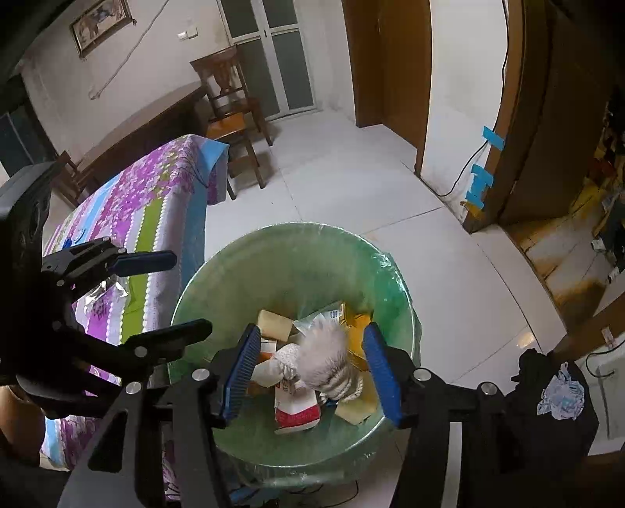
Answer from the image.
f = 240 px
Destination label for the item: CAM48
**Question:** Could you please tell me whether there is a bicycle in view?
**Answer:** No, there isn't.

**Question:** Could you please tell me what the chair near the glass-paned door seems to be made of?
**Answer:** Wood

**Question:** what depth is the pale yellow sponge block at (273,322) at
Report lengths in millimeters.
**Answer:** 319 mm

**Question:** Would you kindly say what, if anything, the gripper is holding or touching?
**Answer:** A fluffy, whitish item with rope-like strands, it seems

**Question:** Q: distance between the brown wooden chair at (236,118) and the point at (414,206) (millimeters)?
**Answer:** 1277 mm

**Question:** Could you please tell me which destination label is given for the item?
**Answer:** The destination label given for the item is CAM48.

